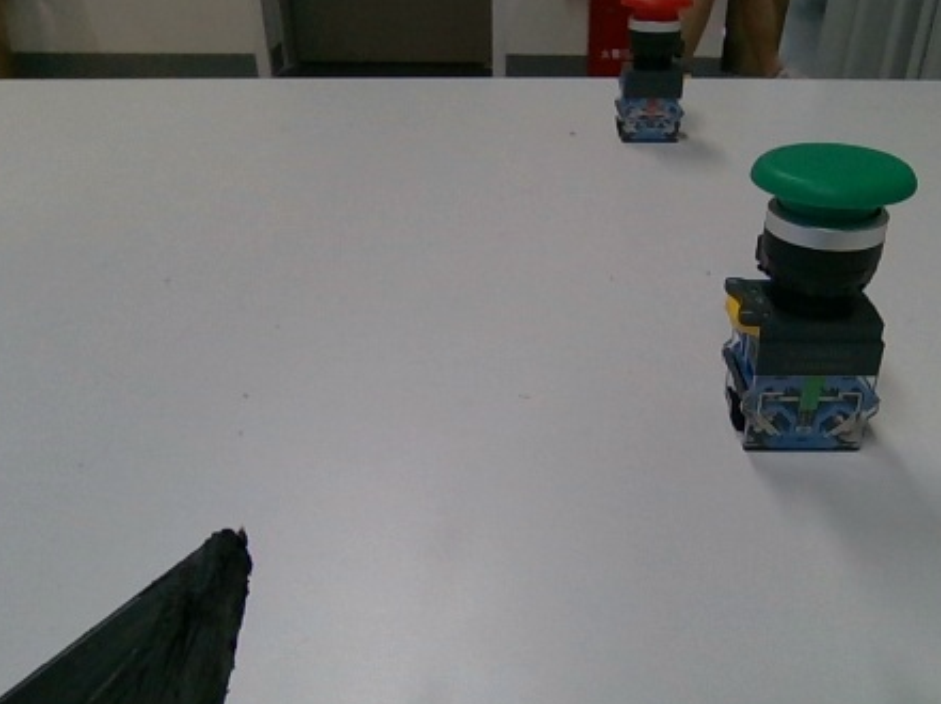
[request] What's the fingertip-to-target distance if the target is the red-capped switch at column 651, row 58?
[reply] Around 41.3 cm to the red-capped switch at column 651, row 58.
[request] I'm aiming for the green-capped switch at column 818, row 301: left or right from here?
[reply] That's right.
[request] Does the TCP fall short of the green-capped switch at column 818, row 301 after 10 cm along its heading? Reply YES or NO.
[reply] YES
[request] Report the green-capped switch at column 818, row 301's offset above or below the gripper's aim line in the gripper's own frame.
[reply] Shift 2.6 cm down.
